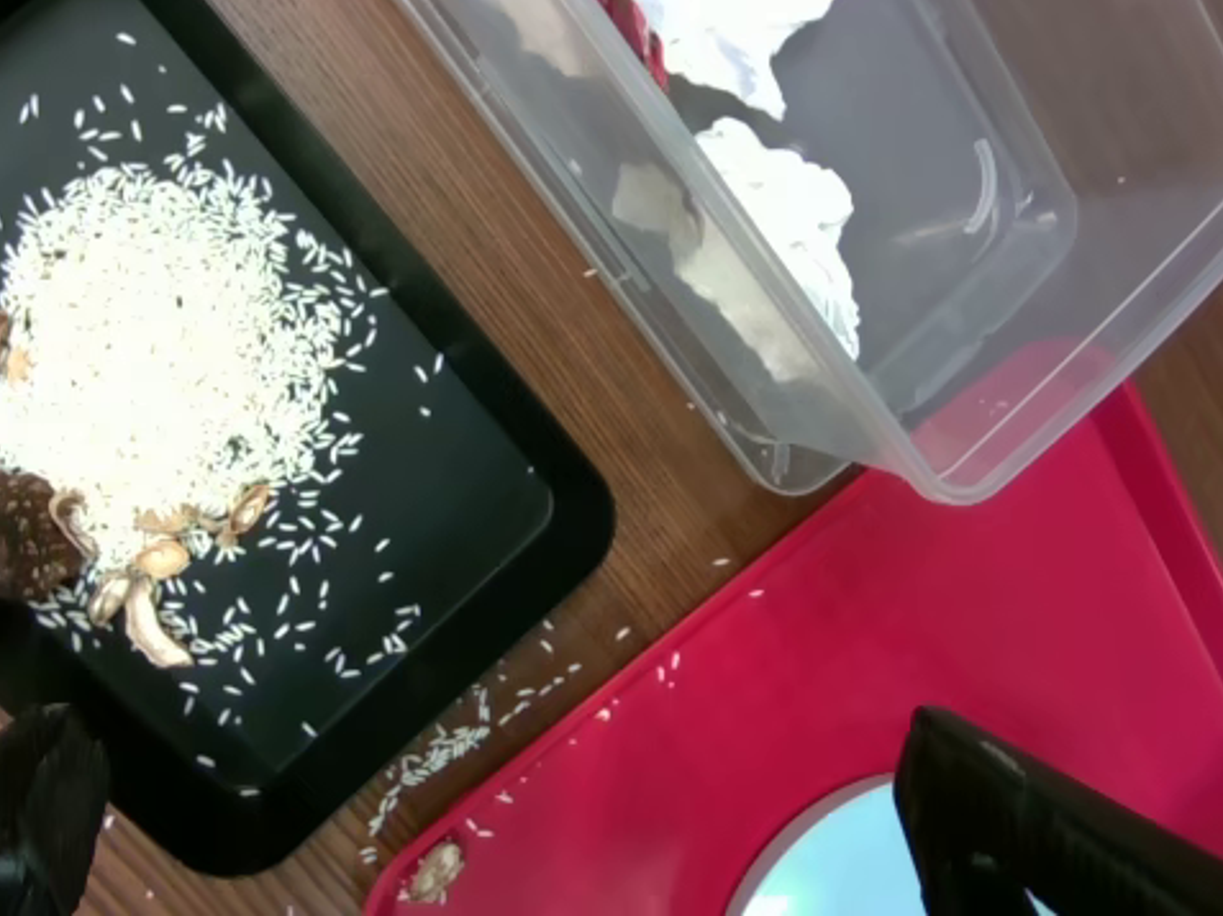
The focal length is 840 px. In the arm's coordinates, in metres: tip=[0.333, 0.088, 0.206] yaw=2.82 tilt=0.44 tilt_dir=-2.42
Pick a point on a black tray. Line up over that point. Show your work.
Black tray: at (467, 483)
Where the gripper would land: (360, 502)
Error right in the picture ≈ 0.040 m
Error up in the picture ≈ 0.007 m
Picture right, in the arm's axes = (cos(yaw), sin(yaw)) = (cos(2.82), sin(2.82)) = (-0.949, 0.316)
Picture up, in the arm's axes = (-sin(yaw), cos(yaw)) = (-0.316, -0.949)
Move = error right * picture right + error up * picture up = 0.040 * (-0.949, 0.316) + 0.007 * (-0.316, -0.949) = (-0.040, 0.006) m
New position = tip + move = (0.333, 0.088) + (-0.040, 0.006) = (0.293, 0.094) m
Length of the move = sqrt((-0.040)^2 + 0.006^2) = 0.040 m
Lined up before the move (within 0.02 m)? 0.040 >= 0.02, so no
